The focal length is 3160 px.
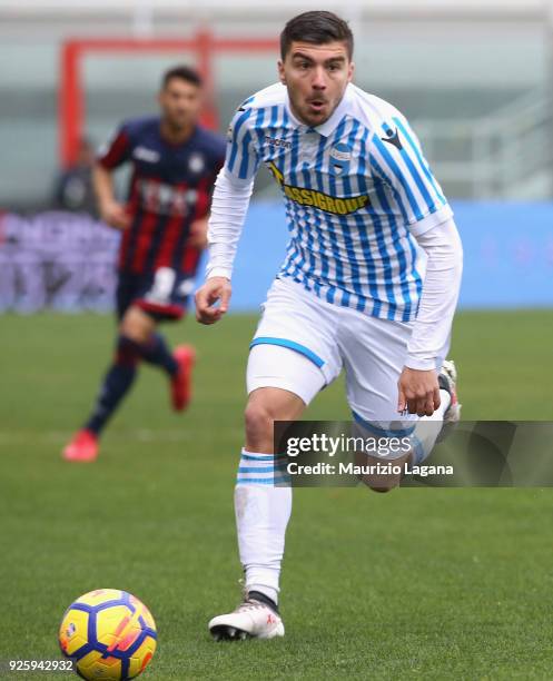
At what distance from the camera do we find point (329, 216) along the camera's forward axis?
11094mm

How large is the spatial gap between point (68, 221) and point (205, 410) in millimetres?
19187

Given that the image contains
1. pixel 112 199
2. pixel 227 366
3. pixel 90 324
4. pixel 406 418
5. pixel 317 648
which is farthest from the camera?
pixel 90 324

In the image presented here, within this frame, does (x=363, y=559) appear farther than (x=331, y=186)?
Yes

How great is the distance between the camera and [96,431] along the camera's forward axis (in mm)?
19953

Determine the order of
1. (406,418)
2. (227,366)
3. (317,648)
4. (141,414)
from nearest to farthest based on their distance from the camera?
(317,648), (406,418), (141,414), (227,366)

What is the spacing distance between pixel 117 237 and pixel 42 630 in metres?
32.9

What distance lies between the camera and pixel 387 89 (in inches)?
2282

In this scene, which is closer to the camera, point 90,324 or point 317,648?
point 317,648

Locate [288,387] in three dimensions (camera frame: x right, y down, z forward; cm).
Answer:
(4, 16, 1062)

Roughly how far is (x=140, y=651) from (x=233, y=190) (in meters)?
3.06

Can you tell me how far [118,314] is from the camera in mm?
21141

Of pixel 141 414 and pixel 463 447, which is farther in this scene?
pixel 141 414

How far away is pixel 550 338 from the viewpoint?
34375 millimetres

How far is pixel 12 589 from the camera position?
12.2 m

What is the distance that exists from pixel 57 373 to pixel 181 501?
13.4 m

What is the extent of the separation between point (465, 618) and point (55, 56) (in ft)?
160

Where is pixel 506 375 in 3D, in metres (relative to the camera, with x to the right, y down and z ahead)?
(2.03, 0.31, 27.78)

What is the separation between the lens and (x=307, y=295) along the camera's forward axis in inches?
444

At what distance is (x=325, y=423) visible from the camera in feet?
36.9

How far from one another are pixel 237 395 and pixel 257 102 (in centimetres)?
1545

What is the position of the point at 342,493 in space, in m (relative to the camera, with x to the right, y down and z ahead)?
(0.36, 0.85, 17.55)

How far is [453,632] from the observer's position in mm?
10336
